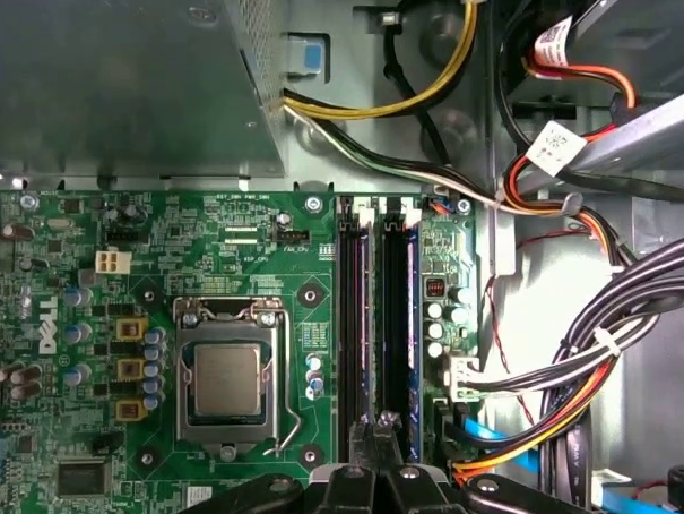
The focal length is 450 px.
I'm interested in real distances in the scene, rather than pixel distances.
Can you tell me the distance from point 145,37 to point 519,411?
0.727 ft

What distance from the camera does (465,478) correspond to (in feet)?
0.600

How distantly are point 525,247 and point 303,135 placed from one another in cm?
13.0

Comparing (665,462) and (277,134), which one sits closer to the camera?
(277,134)

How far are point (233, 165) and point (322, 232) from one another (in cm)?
5.1

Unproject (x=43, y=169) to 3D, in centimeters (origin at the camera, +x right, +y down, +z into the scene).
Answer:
(-13.9, -4.1, 20.9)

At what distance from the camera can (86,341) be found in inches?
8.20

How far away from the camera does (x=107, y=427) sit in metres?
0.207

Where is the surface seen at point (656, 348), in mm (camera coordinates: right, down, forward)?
(170, 49, 238)

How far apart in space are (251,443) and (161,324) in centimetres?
7.0

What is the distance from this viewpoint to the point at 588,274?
0.238 metres

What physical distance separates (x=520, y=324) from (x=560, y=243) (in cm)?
4.8

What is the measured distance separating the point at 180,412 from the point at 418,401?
108 millimetres

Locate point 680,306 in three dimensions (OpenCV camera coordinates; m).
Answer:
(0.123, 0.018, 0.159)

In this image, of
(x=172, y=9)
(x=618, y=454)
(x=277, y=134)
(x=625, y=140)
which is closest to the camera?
(x=172, y=9)

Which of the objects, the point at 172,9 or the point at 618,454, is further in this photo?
the point at 618,454

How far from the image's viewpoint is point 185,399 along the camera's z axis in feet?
0.667

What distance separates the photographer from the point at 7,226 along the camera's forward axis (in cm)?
20.1

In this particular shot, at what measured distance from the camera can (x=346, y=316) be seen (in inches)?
8.38

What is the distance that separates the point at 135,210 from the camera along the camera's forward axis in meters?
0.211

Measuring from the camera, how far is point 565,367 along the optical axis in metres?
0.166

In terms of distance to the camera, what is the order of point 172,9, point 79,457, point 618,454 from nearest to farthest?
point 172,9, point 79,457, point 618,454

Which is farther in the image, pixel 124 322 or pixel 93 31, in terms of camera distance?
pixel 124 322
